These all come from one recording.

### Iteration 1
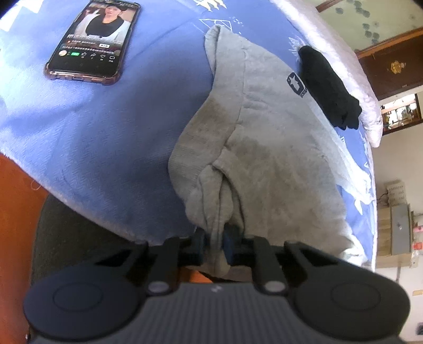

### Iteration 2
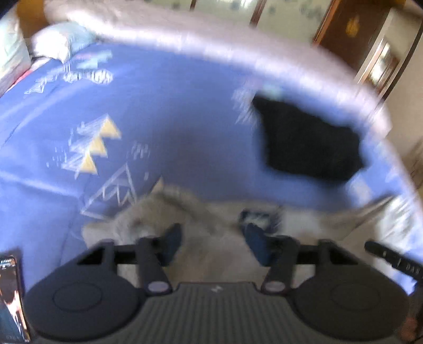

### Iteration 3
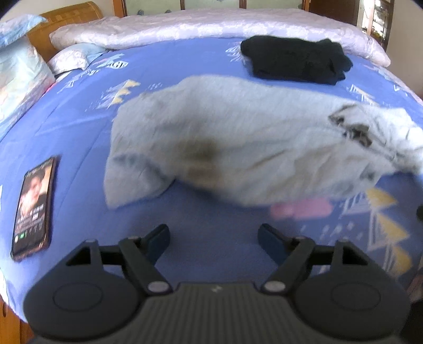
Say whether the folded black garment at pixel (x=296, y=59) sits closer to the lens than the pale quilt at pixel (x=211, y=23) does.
Yes.
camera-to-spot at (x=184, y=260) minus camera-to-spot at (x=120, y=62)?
-37.7cm.
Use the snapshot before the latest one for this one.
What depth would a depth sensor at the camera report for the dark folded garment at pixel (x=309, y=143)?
32.0cm.
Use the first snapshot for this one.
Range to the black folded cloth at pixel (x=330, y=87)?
42.5cm.
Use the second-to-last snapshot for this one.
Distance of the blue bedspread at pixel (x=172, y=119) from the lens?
34.1cm.
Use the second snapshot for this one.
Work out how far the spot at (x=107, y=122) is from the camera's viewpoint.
29.6cm.
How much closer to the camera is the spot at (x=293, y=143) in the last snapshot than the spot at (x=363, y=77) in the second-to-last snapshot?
172.4cm.
